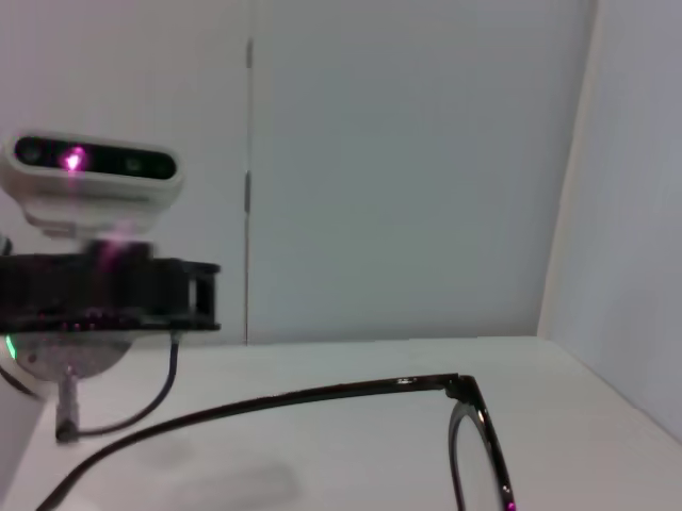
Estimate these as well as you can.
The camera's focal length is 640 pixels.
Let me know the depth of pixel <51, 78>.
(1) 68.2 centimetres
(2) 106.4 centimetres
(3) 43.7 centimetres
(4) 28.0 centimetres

(1) 68.2 centimetres

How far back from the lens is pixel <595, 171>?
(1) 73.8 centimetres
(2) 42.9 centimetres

(1) 73.8 centimetres

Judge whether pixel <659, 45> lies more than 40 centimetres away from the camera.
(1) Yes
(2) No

(1) Yes

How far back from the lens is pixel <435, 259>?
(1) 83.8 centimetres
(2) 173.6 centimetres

(1) 83.8 centimetres

